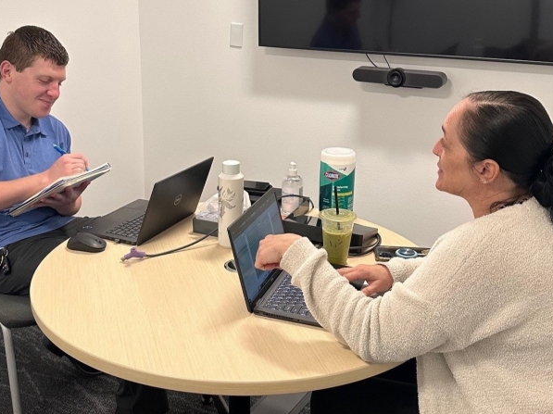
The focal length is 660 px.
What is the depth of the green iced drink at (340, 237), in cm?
159.2
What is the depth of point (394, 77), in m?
2.713
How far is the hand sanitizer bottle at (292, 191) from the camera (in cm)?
201.2
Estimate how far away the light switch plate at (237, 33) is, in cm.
315.0
